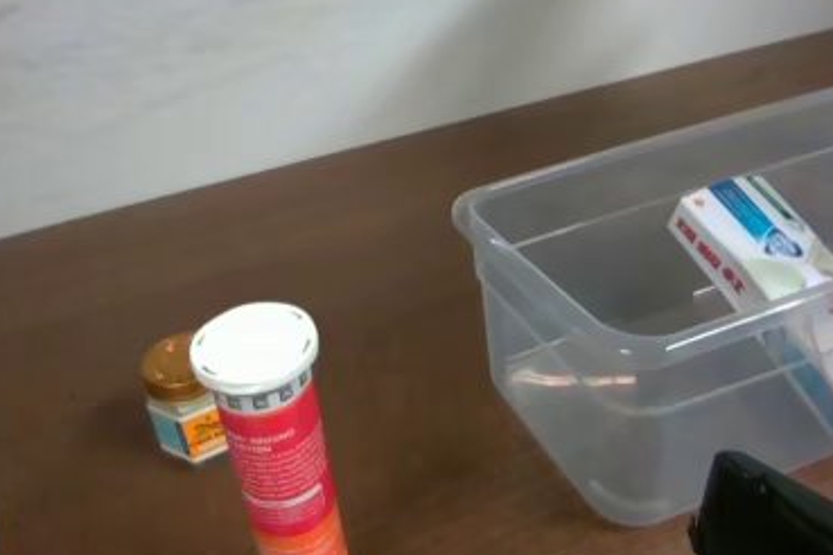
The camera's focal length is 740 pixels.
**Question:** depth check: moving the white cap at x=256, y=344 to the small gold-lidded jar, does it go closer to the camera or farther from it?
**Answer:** farther

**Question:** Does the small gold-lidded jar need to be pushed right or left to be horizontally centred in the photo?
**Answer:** right

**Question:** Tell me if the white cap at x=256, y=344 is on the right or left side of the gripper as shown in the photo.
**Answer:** left

